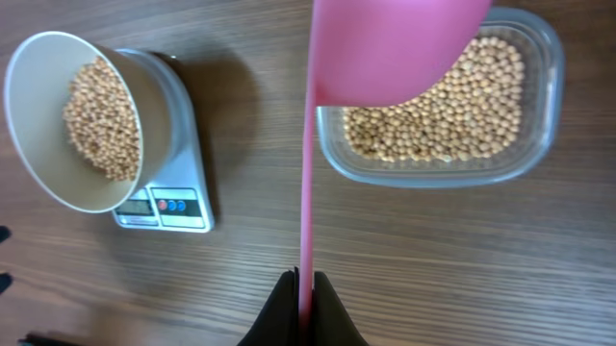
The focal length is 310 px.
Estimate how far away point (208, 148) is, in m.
0.369
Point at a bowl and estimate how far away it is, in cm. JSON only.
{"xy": [48, 59], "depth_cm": 29.9}
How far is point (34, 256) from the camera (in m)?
0.531
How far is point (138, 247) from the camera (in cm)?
44.8
